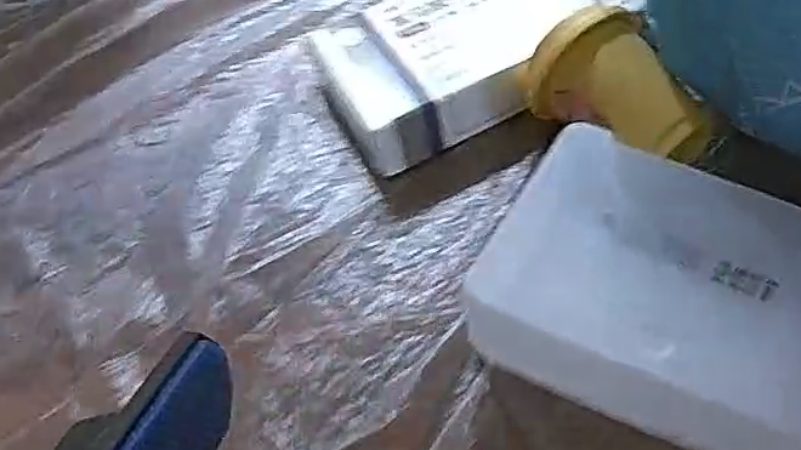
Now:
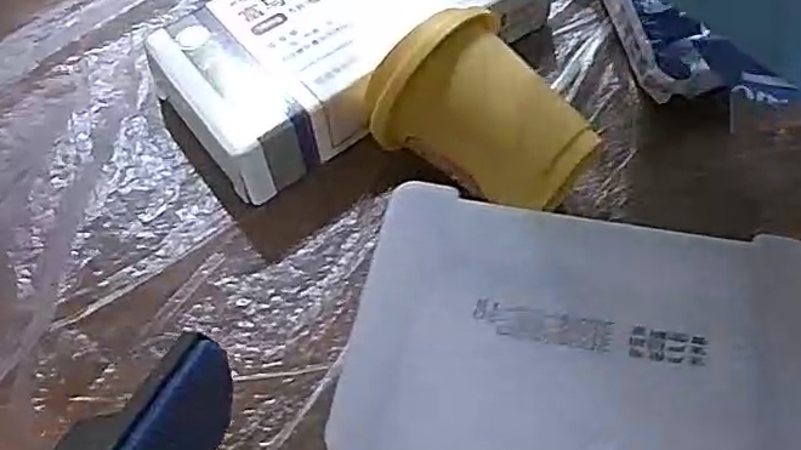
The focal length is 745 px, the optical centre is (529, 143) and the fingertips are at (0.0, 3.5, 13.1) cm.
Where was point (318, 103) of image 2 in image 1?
[446, 96]
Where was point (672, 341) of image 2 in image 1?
[750, 278]
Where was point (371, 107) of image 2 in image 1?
[528, 78]
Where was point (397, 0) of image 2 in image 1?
[525, 19]
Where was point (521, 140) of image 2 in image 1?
[650, 106]
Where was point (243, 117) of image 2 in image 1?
[392, 107]
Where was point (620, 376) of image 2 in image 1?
[707, 305]
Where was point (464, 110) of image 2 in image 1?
[605, 80]
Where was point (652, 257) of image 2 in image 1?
[743, 212]
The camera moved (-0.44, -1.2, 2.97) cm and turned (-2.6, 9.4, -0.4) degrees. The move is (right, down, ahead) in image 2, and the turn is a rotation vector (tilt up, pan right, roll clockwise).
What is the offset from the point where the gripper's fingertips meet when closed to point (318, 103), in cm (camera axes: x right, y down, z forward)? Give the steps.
In image 1: (446, 96)
Lens distortion: small
Corrected for the turn = (446, 96) rotated by (2.6, -9.4, 0.4) degrees = (319, 59)
Disparity in y = 59 - 103 = -44 px
Pixels from centre = 59 - 143 = -84 px
Depth = (focal length × move down - pixels from centre × move ahead) / disparity = (745 × (-1.2) - (-84) × 2.97) / (-44) = (-894 - (-249.48)) / (-44) = -644.52 / (-44) = 14.6 cm
Right of the camera = (x - centre x) × depth / focal length = (318 - 529) × 14.6 / 745 = -4.1 cm
Down from the camera = (y - centre y) × depth / focal length = (103 - 143) × 14.6 / 745 = -0.8 cm
From the fingertips = (right, down, depth) - fingertips = (-4.1, -0.8, 14.6) - (0.0, 3.5, 13.1) = (-4.1, -4.3, 1.5) cm
Between the fingers? no
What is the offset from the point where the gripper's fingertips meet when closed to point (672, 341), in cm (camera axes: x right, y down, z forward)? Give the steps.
In image 1: (750, 278)
Lens distortion: small
Corrected for the turn = (750, 278) rotated by (2.6, -9.4, 0.4) degrees = (620, 240)
Disparity in y = 240 - 341 = -101 px
Pixels from centre = 240 - 143 = 97 px
Depth = (focal length × move down - pixels from centre × move ahead) / disparity = (745 × (-1.2) - 97 × 2.97) / (-101) = (-894 - 288.09) / (-101) = -1182.09 / (-101) = 11.7 cm
Right of the camera = (x - centre x) × depth / focal length = (672 - 529) × 11.7 / 745 = 2.2 cm
Down from the camera = (y - centre y) × depth / focal length = (341 - 143) × 11.7 / 745 = 3.1 cm
From the fingertips = (right, down, depth) - fingertips = (2.2, 3.1, 11.7) - (0.0, 3.5, 13.1) = (2.2, -0.4, -1.4) cm
Between the fingers? maybe
